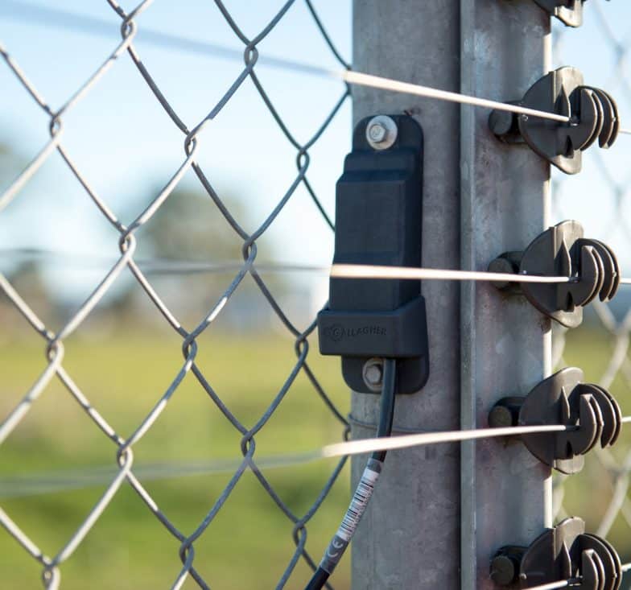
From this vantage point, how far off is the black plastic housing? A rough figure will do.
about 498 millimeters

distance camera pixel (527,273)
A rough figure will do.
about 506 millimeters

What is the depth value of the gallagher logo? A rough figure will do.
about 497 millimeters

